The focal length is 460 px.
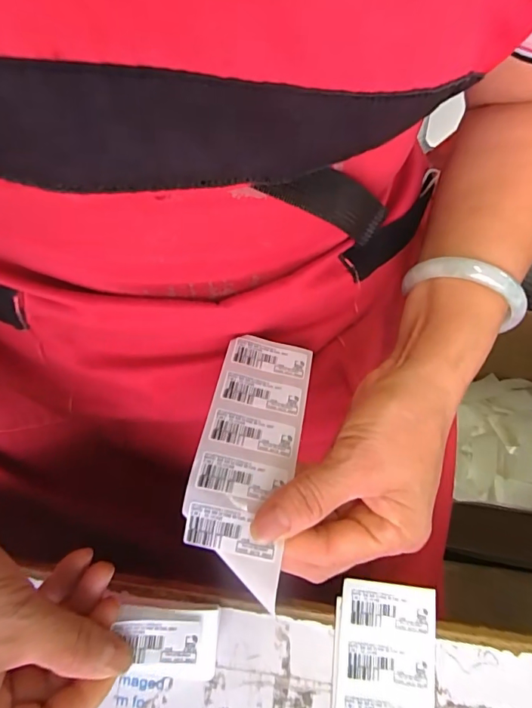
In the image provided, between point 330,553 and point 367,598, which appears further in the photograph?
point 367,598

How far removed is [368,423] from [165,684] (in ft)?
0.612

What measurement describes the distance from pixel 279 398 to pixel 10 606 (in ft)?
0.509

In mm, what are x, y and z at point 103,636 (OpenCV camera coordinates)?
(-76, 133, 214)

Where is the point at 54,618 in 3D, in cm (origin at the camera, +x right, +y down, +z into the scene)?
(-9.2, 11.6, 19.8)

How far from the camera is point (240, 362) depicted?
0.269 meters

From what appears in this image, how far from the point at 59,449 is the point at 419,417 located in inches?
10.95

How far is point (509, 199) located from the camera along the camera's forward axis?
259mm

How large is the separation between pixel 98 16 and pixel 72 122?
1.34 inches

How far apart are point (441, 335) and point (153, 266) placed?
154mm

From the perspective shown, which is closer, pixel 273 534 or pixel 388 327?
pixel 273 534

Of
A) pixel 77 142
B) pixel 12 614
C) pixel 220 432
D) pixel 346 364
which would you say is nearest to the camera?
pixel 77 142

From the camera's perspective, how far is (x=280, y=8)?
0.482ft

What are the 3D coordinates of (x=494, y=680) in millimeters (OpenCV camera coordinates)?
(124, 177, 247)

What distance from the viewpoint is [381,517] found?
0.219 metres

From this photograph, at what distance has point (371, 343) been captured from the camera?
12.88 inches

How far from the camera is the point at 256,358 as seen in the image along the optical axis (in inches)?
10.73

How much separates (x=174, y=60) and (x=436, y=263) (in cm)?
17.1

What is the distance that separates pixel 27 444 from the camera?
34.6cm

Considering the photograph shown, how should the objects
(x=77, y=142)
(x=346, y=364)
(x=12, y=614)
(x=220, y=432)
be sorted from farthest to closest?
(x=346, y=364) → (x=220, y=432) → (x=12, y=614) → (x=77, y=142)

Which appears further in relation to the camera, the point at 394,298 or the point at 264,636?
the point at 394,298

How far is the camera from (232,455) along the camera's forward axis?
234mm

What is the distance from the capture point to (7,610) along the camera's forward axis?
0.613 feet
